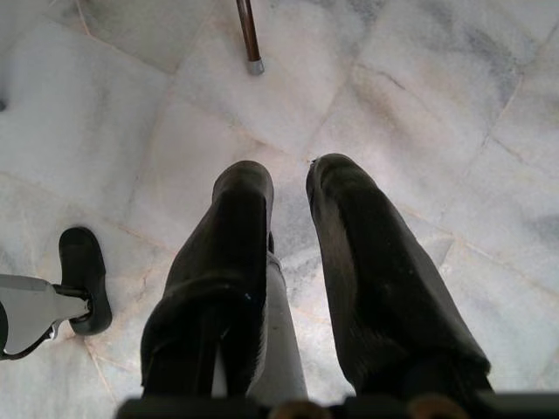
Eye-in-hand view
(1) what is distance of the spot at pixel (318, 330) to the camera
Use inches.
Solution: It's 26.8 inches away.
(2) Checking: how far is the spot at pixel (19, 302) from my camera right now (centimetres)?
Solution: I'd say 43.5 centimetres.
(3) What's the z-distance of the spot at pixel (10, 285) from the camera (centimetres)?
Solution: Approximately 43.9 centimetres.
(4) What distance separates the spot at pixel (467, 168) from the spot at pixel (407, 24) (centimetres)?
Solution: It's about 29.4 centimetres.
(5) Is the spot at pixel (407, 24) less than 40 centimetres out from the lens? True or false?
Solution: false
